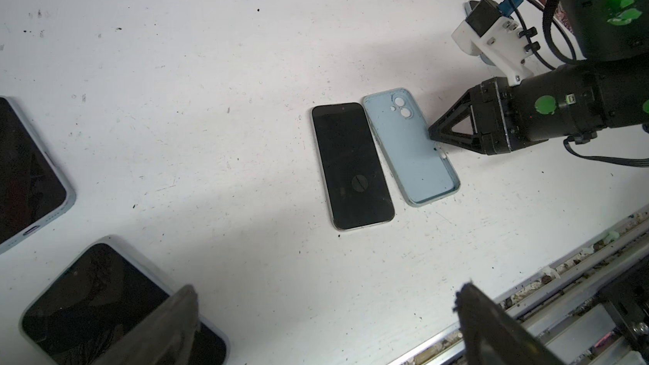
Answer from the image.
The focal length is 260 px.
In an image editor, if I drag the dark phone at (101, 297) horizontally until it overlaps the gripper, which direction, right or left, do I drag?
right
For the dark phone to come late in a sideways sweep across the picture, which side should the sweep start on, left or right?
right
